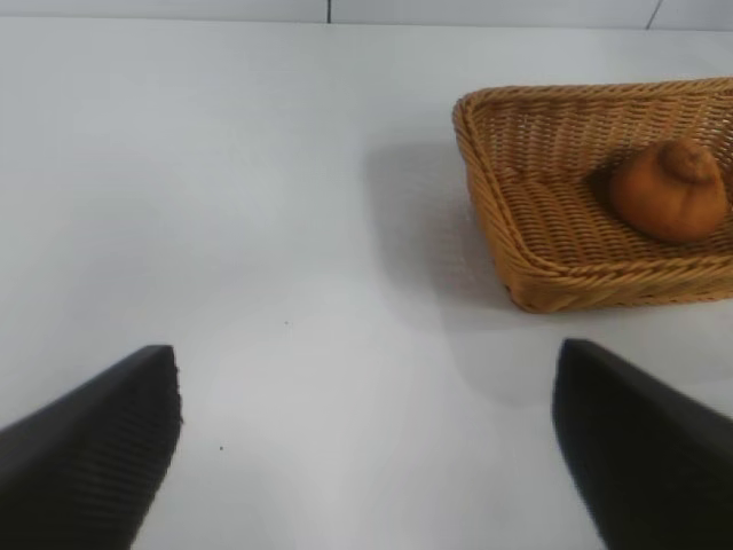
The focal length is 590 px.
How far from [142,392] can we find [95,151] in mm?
479

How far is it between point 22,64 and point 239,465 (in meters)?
0.470

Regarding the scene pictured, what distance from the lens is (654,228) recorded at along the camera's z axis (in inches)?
18.73

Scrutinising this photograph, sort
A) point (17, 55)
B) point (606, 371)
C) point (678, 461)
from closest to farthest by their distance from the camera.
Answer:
1. point (678, 461)
2. point (606, 371)
3. point (17, 55)

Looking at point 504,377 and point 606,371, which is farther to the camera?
point 504,377

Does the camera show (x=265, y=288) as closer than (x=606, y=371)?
No

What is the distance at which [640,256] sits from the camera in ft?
1.546

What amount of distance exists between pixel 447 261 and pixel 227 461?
0.732 feet

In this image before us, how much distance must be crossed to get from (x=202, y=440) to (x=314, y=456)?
0.233ft

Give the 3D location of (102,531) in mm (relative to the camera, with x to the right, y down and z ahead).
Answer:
(-42, 42, 92)

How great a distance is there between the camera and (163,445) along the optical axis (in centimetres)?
11.5

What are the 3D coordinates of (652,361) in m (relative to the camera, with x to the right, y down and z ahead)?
(0.203, 0.074, 0.433)

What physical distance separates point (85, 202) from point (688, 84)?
50.6cm

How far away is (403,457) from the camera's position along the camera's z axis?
1.232ft

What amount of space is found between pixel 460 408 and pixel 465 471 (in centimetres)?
4.2

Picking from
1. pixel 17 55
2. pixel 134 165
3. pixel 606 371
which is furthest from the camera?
pixel 17 55

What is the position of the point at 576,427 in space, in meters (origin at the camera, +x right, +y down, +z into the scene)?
(0.039, 0.032, 0.114)

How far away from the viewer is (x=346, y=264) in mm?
467

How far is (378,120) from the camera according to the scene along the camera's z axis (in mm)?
580

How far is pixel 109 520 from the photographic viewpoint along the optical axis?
9.4 cm

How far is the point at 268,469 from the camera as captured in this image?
36.4 centimetres

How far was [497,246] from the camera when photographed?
0.406 m

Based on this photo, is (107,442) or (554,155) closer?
(107,442)
